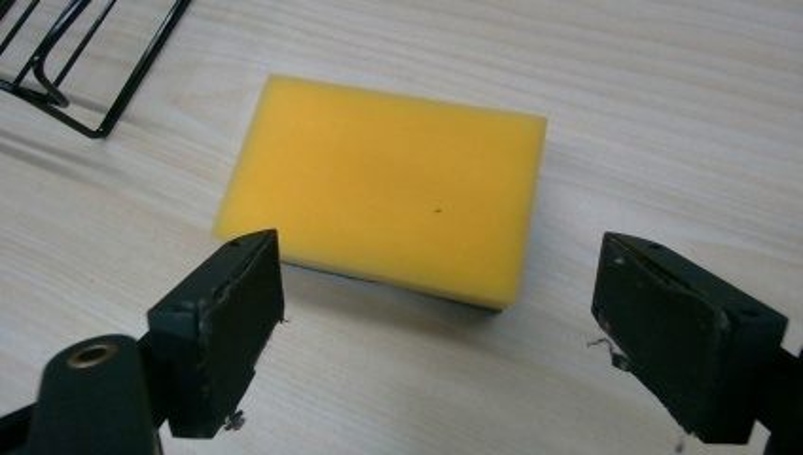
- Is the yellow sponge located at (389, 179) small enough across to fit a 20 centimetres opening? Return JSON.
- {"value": true}
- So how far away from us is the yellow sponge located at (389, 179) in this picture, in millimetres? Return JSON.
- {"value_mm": 146}
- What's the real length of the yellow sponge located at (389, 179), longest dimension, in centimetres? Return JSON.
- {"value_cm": 10.7}
